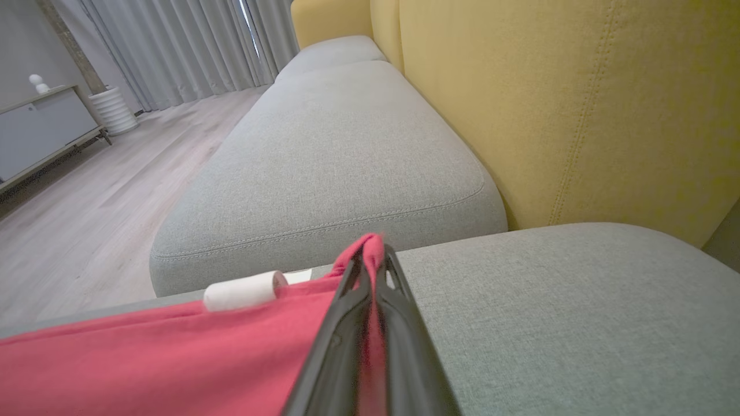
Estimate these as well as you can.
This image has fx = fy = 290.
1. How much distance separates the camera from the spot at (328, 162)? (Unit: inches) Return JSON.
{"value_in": 18.3}
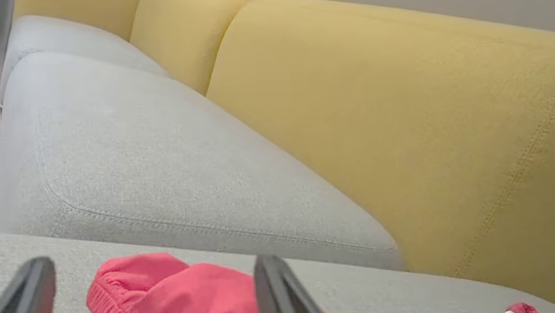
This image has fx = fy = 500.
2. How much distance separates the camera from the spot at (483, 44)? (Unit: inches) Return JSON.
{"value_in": 34.4}
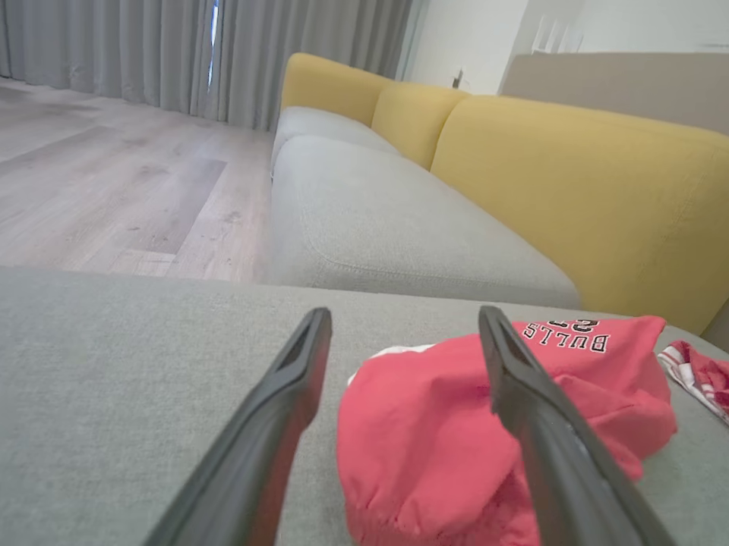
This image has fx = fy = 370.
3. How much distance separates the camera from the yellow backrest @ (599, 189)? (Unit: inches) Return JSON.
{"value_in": 29.0}
